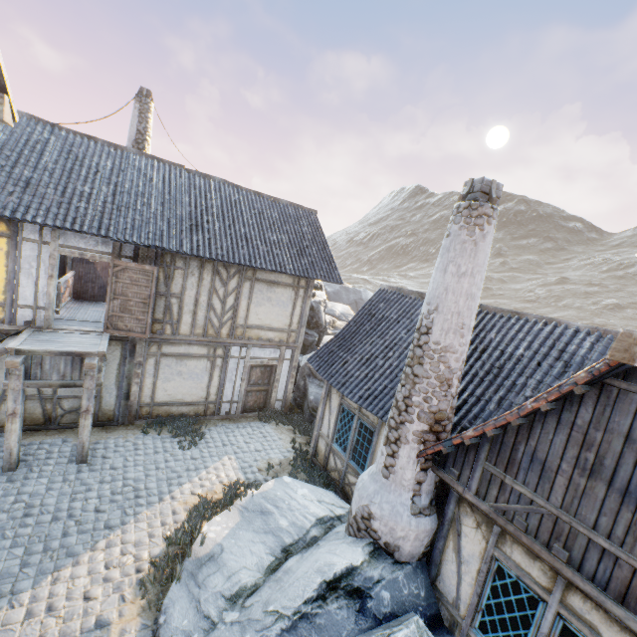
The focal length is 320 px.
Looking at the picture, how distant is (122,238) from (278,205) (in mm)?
6940

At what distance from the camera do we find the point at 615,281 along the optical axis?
190 ft

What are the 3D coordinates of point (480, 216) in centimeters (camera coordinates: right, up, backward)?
(268, 169, -528)

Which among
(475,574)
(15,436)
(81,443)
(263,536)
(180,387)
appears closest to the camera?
(475,574)

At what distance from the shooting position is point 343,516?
7.91 metres

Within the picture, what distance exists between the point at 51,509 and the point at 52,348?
3488 millimetres

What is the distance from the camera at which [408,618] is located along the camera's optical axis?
4812 millimetres

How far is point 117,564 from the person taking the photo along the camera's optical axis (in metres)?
5.97

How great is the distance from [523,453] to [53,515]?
9.03 m

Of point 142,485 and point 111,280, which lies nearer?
point 142,485

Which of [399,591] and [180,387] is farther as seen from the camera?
[180,387]

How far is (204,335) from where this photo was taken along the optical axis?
36.0ft

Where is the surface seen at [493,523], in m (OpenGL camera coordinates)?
(2.68, -3.14, -4.89)

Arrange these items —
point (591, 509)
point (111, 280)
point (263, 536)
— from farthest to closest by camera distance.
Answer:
point (111, 280)
point (263, 536)
point (591, 509)

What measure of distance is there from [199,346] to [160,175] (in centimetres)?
613

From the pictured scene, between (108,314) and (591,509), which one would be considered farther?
(108,314)

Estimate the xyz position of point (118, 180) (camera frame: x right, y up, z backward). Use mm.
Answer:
(-6256, 4321, -9984)

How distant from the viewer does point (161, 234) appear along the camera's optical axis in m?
9.51

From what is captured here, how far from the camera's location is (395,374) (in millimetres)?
8180

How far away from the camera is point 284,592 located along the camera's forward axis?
4816 millimetres

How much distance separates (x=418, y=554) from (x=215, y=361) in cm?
837

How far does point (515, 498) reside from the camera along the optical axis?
14.8 ft

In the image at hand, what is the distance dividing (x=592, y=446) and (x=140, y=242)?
10385 mm
